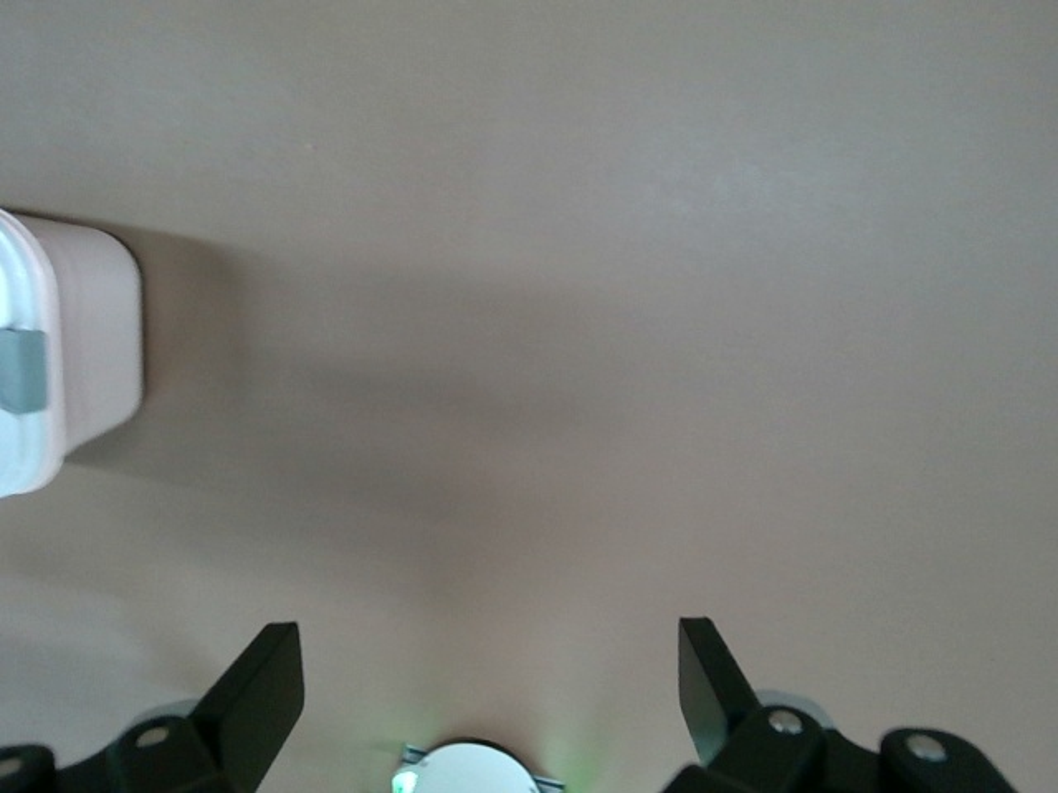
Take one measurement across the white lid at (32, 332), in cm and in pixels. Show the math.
Physical size ≈ 20.6 cm
Endpoints: (32, 235), (32, 489)
Apparent size = 489 − 235 = 254 px
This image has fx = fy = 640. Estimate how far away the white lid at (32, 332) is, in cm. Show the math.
Depth = focal length × physical size ÷ apparent size = 640 × 20.6 ÷ 254 = 51.9 cm
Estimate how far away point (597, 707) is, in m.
0.681
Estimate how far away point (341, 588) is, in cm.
68.2
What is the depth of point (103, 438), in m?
0.669
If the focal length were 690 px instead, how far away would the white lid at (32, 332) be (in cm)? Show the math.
Depth = focal length × physical size ÷ apparent size = 690 × 20.6 ÷ 254 = 56.0 cm
